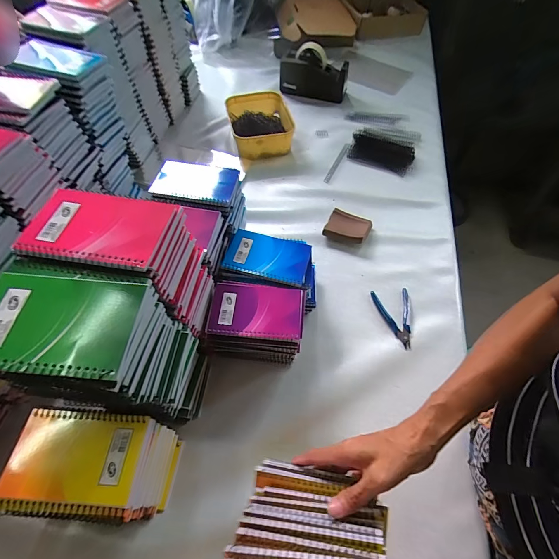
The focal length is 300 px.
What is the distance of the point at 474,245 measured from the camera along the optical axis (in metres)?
1.843

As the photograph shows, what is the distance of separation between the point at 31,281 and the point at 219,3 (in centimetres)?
120.0

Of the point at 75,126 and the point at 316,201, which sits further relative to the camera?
the point at 316,201

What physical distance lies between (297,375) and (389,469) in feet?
0.752

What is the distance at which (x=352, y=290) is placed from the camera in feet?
1.952

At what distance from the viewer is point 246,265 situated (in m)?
0.481

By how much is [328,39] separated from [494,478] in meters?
1.320

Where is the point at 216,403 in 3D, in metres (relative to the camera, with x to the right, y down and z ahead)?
(-0.099, 0.195, 0.474)

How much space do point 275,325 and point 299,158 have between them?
0.553 meters

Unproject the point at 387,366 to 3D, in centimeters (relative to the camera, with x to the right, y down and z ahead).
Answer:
(18.3, 14.6, 50.9)

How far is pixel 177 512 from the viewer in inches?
15.74

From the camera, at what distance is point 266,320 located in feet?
1.411

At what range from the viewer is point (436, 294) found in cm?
58.8

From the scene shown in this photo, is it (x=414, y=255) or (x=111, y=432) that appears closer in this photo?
(x=111, y=432)

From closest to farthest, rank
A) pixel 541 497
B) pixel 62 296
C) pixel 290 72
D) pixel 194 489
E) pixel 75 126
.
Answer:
pixel 62 296 < pixel 541 497 < pixel 194 489 < pixel 75 126 < pixel 290 72

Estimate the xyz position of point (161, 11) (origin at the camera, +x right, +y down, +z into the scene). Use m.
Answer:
(-0.284, -0.646, 0.728)

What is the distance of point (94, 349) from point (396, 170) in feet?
2.616

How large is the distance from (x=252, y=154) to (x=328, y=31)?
646 millimetres

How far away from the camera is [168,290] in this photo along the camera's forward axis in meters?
0.330

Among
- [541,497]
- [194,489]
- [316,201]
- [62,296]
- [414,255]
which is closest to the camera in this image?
[62,296]

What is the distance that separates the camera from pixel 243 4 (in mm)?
1069

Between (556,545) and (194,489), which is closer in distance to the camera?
(556,545)

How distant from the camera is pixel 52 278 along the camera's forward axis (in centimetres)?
26.4
